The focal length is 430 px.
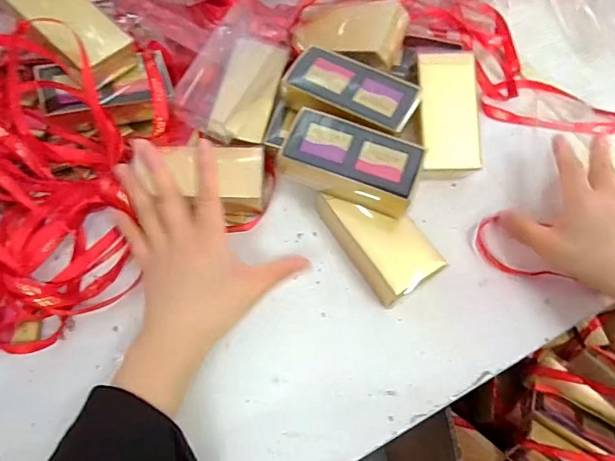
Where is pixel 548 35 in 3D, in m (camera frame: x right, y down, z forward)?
(0.297, -0.241, 0.536)

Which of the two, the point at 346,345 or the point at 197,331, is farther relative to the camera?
the point at 346,345

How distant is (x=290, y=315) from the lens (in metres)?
0.370

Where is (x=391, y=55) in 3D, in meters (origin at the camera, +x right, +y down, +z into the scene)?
(0.083, -0.174, 0.429)

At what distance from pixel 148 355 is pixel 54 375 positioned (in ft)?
0.345

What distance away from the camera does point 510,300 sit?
387 millimetres

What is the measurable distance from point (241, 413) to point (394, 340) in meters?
0.138

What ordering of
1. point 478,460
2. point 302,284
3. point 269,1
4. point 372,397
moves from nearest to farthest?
point 372,397 → point 302,284 → point 269,1 → point 478,460

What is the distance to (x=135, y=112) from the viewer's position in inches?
17.82

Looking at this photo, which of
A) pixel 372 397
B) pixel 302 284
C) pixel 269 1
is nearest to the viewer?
pixel 372 397

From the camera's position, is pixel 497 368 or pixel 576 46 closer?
pixel 497 368

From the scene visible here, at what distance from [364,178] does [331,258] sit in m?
0.081

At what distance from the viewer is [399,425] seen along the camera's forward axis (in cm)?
33.6

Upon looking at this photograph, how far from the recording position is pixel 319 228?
1.325ft

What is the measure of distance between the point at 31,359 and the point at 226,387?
6.32 inches

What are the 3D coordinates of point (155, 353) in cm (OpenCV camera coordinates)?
(-10.6, 8.6, 29.9)

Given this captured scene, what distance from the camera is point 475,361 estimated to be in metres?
0.362

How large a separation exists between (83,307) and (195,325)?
12.0 cm

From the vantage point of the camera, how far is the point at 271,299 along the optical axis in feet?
1.231

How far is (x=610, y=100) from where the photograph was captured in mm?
492

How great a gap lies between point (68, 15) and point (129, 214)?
0.215 metres

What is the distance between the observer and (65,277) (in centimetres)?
37.0

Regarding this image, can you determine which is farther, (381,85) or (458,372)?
(381,85)
